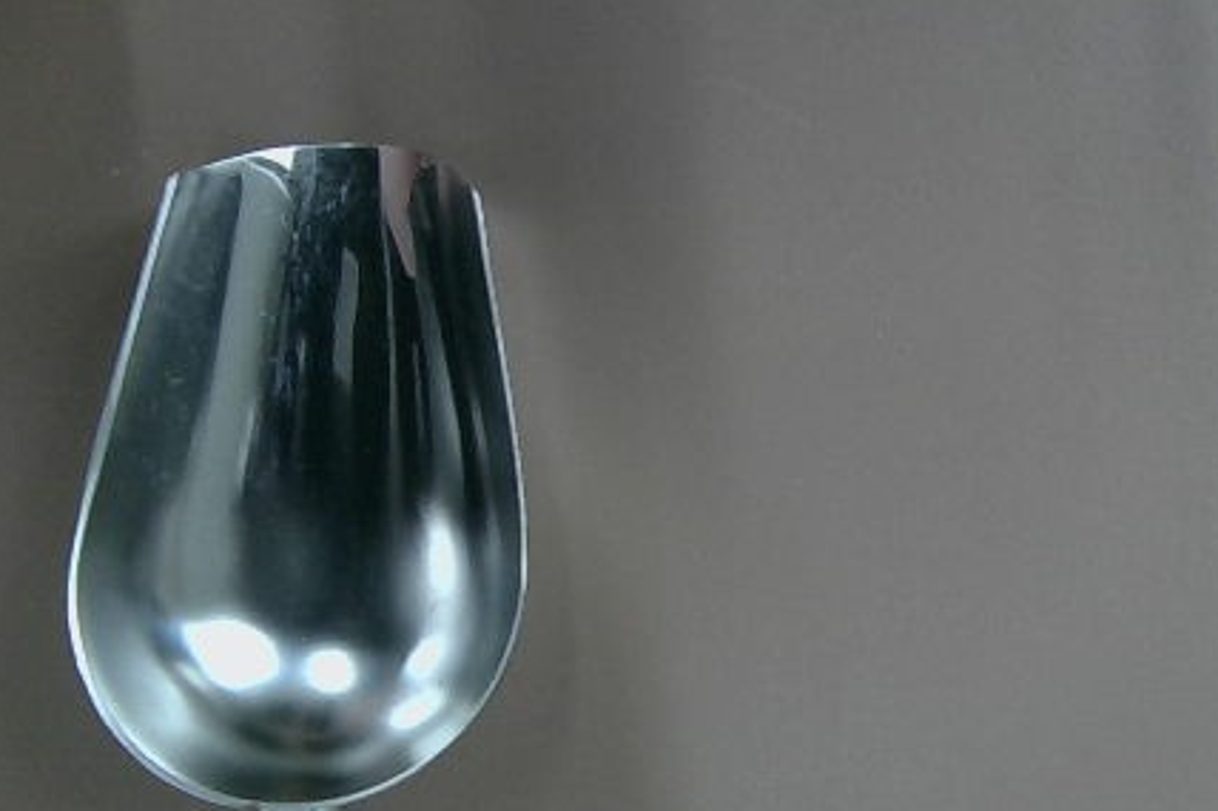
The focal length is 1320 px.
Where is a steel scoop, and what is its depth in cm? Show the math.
Location: (288, 533)
Opposite edges: (75, 651), (510, 651)
Span in the image = 510 - 75 = 435 px
Actual span ≈ 9.2 cm
Distance from the camera = focal length · actual span / span in the image = 1320 · 9.2 / 435 = 27.9 cm
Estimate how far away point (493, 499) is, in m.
0.30
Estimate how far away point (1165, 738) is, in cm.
31.8
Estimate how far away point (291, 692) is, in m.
0.28
